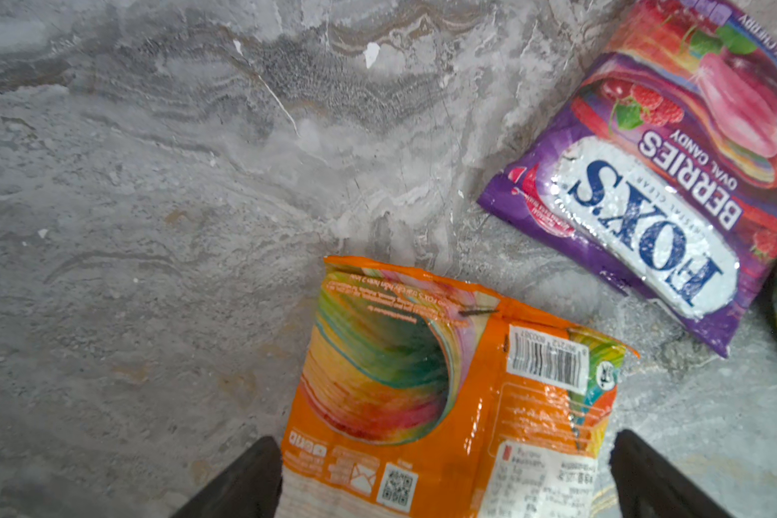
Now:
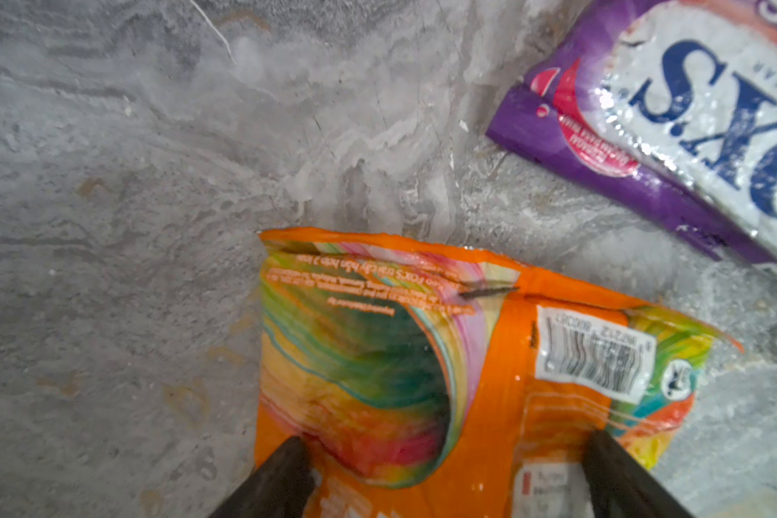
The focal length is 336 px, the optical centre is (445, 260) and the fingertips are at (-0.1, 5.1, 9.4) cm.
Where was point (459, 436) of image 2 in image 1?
[458, 401]
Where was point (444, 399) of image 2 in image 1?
[445, 381]
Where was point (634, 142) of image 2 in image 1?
[571, 216]
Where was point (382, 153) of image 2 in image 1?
[402, 208]
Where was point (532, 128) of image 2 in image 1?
[508, 201]
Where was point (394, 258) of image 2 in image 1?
[416, 284]
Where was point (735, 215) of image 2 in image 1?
[632, 266]
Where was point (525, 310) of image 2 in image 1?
[502, 327]
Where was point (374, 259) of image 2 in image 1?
[403, 283]
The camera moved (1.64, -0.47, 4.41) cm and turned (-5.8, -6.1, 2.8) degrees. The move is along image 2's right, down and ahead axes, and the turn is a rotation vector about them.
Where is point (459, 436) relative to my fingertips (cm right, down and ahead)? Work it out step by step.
In image 1: (458, 401)
Lens distortion: small
Corrected for the turn = (458, 401) rotated by (5.8, 6.1, -2.8) degrees = (499, 362)
Disparity in y = 362 - 436 = -74 px
Pixels from centre = 362 - 260 = 102 px
Depth = (focal length * move down - pixels from centre * move ahead) / disparity = (336 * (-0.47) - 102 * 4.41) / (-74) = (-157.92 - 449.82) / (-74) = -607.74 / (-74) = 8.2 cm
Right of the camera: about 0.3 cm
Down from the camera: about 4.0 cm
Offset = (right, down, depth) - fingertips = (0.3, 4.0, 8.2) - (-0.1, 5.1, 9.4) = (0.4, -1.1, -1.2) cm
Between the fingers? maybe
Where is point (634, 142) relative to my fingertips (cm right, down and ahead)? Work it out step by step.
In image 1: (571, 216)
Lens distortion: small, but non-square pixels can throw off triangulation
Depth by eye: about 9.4 cm
Right of the camera: about 5.3 cm
Down from the camera: about -3.1 cm
Offset = (right, down, depth) - fingertips = (5.3, -3.1, 9.4) - (-0.1, 5.1, 9.4) = (5.4, -8.2, 0.0) cm
Between the fingers? no
